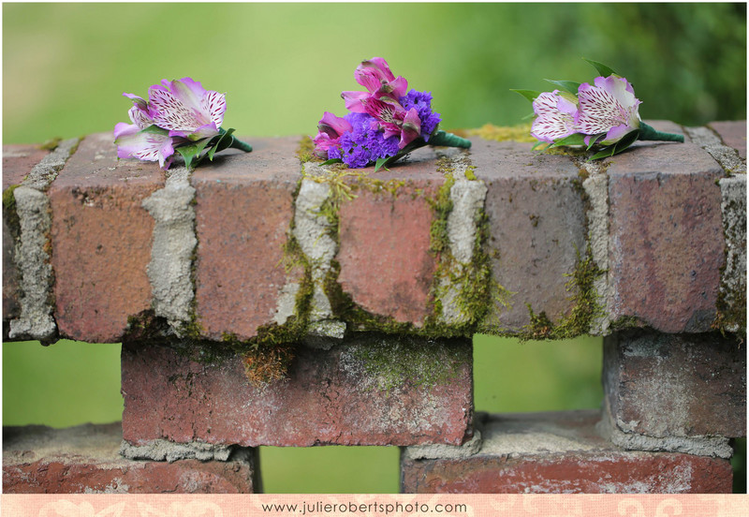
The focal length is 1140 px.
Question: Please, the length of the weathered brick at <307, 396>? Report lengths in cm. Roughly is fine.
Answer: The physical length of the weathered brick at <307, 396> comes to roughly 20 centimeters.

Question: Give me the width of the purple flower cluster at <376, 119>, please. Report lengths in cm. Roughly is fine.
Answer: The estimated width of the purple flower cluster at <376, 119> is 7 centimeters.

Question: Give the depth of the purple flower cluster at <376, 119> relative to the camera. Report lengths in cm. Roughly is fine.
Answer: The picture puts the purple flower cluster at <376, 119> at a depth of 66 centimeters.

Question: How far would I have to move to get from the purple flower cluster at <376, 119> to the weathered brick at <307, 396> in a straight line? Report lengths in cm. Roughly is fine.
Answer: The Euclidean distance from the purple flower cluster at <376, 119> to the weathered brick at <307, 396> measures 17 centimeters.

